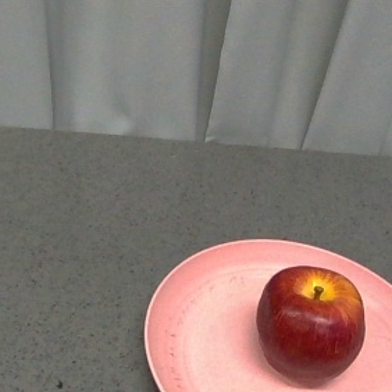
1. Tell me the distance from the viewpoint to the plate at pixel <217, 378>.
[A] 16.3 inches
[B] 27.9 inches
A
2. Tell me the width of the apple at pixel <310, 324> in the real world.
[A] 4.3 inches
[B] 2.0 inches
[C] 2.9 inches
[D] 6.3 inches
C
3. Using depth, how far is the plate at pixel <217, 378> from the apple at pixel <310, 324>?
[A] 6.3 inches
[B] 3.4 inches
B
